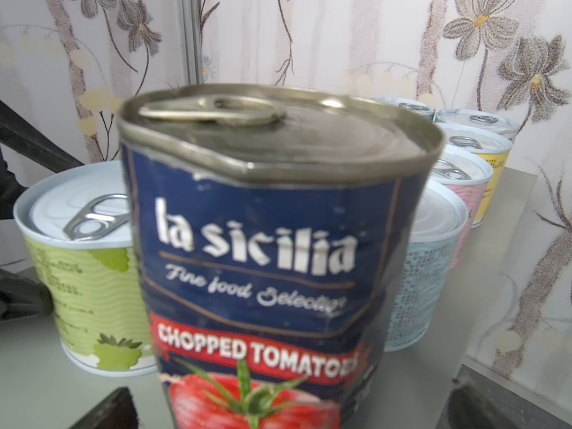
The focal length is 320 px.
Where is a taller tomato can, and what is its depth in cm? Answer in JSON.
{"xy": [275, 180], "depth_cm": 4.8}
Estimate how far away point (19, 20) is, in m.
0.531
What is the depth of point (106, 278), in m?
0.112
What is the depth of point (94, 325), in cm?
12.1
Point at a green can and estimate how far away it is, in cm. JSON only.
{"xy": [71, 213], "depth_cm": 11.7}
